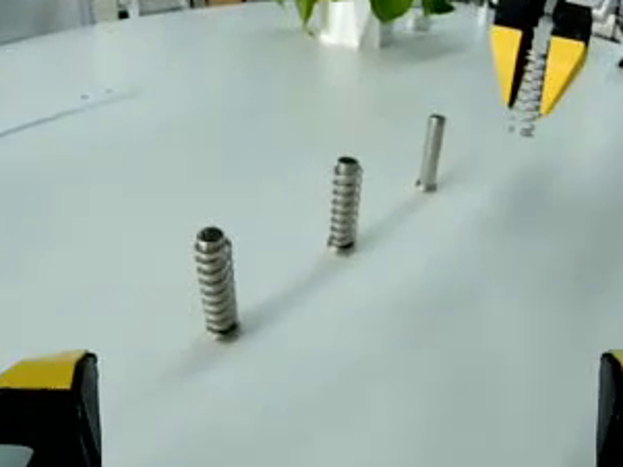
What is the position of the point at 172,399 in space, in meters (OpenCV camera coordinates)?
(-0.060, 0.073, 0.173)

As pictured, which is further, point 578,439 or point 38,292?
point 38,292

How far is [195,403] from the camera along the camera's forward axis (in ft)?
0.57

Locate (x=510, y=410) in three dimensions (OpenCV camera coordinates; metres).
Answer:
(0.086, 0.082, 0.171)

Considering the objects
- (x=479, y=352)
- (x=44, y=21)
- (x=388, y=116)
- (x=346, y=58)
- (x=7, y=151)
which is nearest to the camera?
(x=479, y=352)

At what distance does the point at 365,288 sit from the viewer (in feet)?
0.78

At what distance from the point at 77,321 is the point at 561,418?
23.8cm

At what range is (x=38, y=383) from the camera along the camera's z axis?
0.273 feet

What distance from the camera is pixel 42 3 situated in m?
0.81

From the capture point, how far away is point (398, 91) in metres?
0.51

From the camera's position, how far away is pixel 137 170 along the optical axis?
1.082 ft

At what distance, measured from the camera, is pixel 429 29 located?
94.5 centimetres

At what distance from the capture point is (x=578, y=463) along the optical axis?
14.2cm

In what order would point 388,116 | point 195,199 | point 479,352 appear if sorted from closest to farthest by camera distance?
point 479,352
point 195,199
point 388,116

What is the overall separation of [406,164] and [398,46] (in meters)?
0.49

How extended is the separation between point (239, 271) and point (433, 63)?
0.56 metres

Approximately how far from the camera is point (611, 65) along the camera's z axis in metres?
0.87

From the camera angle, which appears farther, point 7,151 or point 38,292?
point 7,151

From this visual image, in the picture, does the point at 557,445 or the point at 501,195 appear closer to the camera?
the point at 557,445

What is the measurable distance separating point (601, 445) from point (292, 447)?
11.6cm

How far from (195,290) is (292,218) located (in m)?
0.09

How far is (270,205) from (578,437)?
235 mm

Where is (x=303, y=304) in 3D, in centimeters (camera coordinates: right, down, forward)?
(-0.4, 3.7, 22.5)
